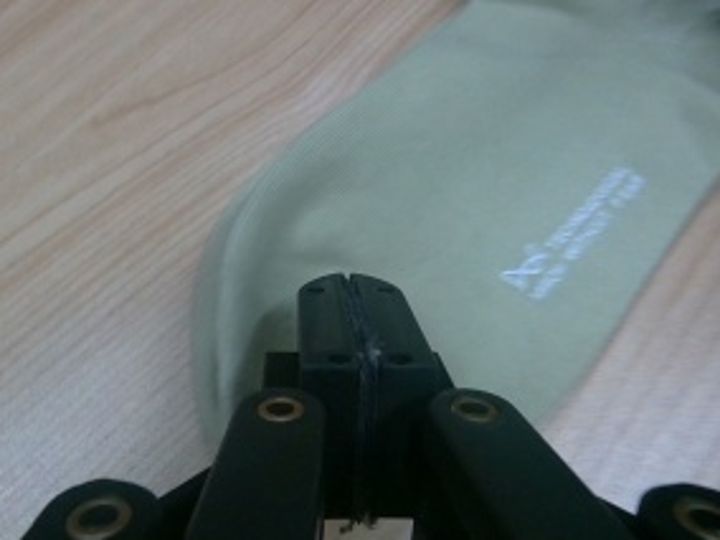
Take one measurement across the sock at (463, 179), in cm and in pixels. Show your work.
Real size: about 8.4 cm
Endpoints: (365, 90), (621, 321)
Size in the image = sqrt((621 - 365)^2 + (321 - 90)^2) = 345 px
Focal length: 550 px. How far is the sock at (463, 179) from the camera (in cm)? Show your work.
Distance = focal length * real size / size in the image = 550 * 8.4 / 345 = 13.4 cm
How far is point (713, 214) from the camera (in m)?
0.135
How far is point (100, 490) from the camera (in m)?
0.062
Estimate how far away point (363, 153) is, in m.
0.127
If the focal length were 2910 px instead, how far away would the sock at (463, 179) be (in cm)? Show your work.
Distance = focal length * real size / size in the image = 2910 * 8.4 / 345 = 70.9 cm
